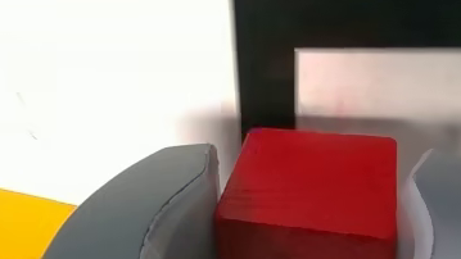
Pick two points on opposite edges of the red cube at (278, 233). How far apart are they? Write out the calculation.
Physical size ≈ 3.8 cm
Edges: (216, 229), (394, 241)
Size in pixels = √((394 - 216)² + (241 - 229)²) = 178 px
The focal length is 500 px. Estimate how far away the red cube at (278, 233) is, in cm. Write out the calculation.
Depth = focal length × physical size / size in pixels = 500 × 3.8 / 178 = 10.7 cm
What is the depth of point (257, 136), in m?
0.136
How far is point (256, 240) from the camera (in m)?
0.112
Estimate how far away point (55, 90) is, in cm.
16.7
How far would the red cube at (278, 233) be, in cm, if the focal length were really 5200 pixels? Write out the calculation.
Depth = focal length × physical size / size in pixels = 5200 × 3.8 / 178 = 111.0 cm
